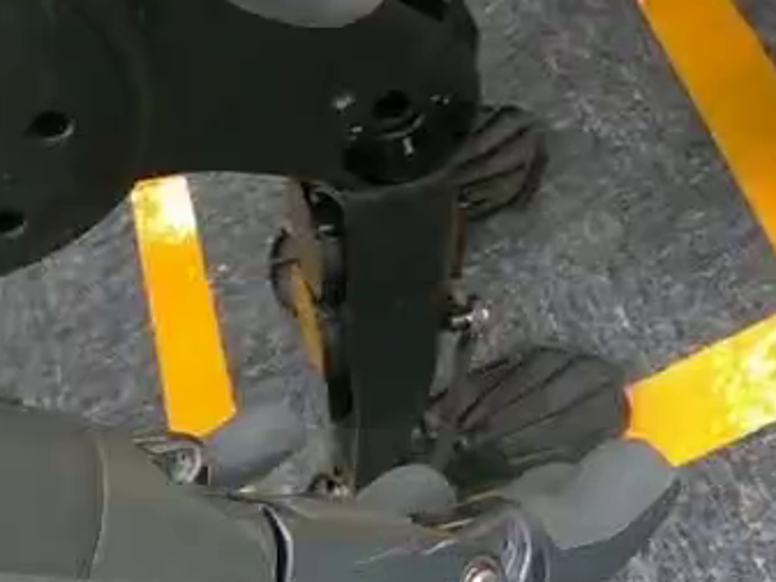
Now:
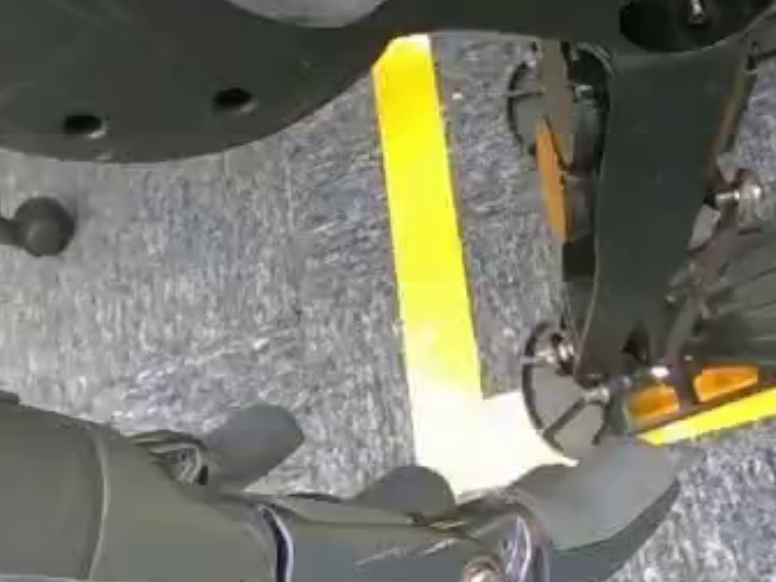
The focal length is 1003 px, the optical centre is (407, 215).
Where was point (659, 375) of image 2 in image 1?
hidden
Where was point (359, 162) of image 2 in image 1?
[130, 339]
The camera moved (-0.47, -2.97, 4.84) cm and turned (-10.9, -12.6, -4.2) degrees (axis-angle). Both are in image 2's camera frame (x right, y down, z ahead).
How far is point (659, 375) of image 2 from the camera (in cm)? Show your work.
In image 1: hidden, so can't triangulate
Estimated depth ≈ 65.7 cm
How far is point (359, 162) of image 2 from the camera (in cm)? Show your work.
In image 1: (130, 339)
Lens distortion: small
With the camera's turn undone = (130, 339) rotated by (10.9, 12.6, 4.2) degrees = (357, 134)
Shift in y = 134 - 162 = -28 px
Pixels from centre = 134 - 215 = -81 px
Depth = (focal length · move down - pixels from centre · move ahead) / shift = (1003 · (-2.97) - (-81) · 4.84) / (-28) = (-2978.91 - (-392.04)) / (-28) = -2586.87 / (-28) = 92.4 cm
